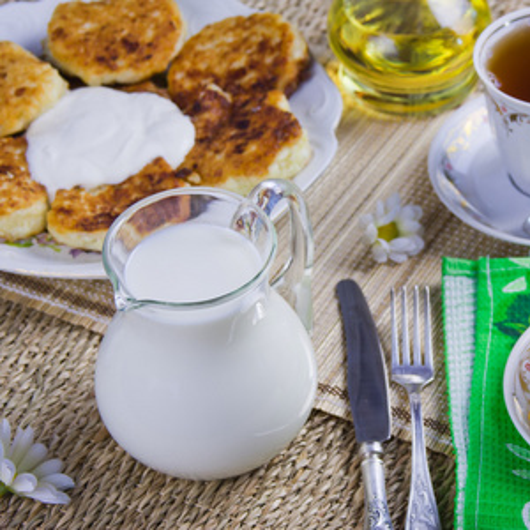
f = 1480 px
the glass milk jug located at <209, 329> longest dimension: 0.13 m
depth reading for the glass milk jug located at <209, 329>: 0.66 m
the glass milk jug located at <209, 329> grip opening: 0.09 m
